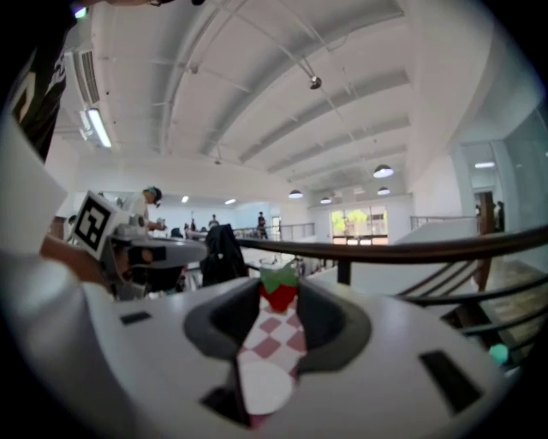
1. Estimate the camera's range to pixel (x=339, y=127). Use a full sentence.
Pixel (x=339, y=127) lies at roughly 3.41 m from the camera.
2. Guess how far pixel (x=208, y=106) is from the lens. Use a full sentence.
From the lens, pixel (x=208, y=106) is about 2.38 m away.
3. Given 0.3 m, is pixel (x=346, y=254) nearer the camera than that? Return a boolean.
False
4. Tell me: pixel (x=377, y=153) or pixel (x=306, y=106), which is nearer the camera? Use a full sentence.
Looking at pixel (x=377, y=153) and pixel (x=306, y=106), the camera sits closer to pixel (x=306, y=106).
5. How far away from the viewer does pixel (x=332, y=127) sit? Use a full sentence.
The camera's distance to pixel (x=332, y=127) comes out to 3.45 m.
